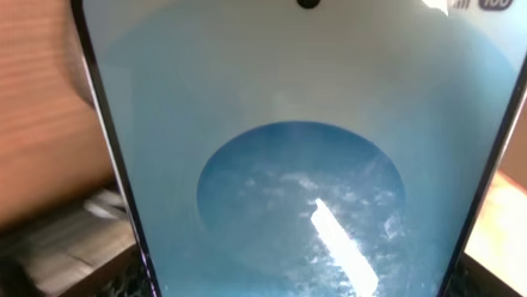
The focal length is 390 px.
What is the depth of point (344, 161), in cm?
7.1
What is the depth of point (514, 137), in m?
0.780
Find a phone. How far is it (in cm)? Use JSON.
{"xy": [310, 79], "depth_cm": 6.3}
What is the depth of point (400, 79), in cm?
6.2
